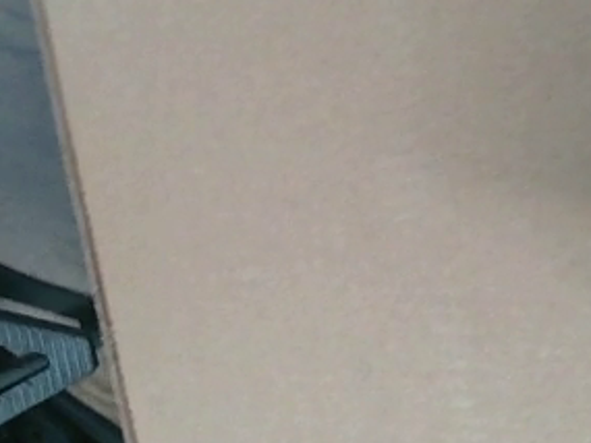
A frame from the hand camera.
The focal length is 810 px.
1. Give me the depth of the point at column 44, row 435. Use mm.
459
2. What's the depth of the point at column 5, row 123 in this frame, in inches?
17.7
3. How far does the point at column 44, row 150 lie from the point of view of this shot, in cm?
41.9
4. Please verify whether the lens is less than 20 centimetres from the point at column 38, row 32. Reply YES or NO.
NO.
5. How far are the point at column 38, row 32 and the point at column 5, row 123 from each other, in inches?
2.7
